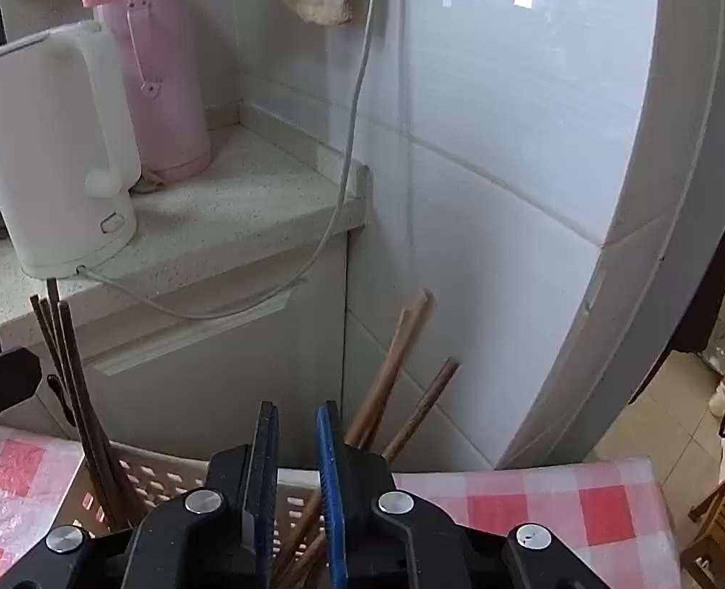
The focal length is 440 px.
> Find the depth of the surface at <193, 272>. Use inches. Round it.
The surface at <193, 272> appears at a camera distance of 17 in.
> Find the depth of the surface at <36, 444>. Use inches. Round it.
The surface at <36, 444> appears at a camera distance of 13 in.
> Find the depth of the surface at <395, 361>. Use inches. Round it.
The surface at <395, 361> appears at a camera distance of 7 in.
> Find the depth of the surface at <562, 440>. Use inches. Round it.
The surface at <562, 440> appears at a camera distance of 24 in.
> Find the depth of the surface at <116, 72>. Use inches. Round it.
The surface at <116, 72> appears at a camera distance of 12 in.
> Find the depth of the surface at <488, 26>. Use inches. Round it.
The surface at <488, 26> appears at a camera distance of 11 in.
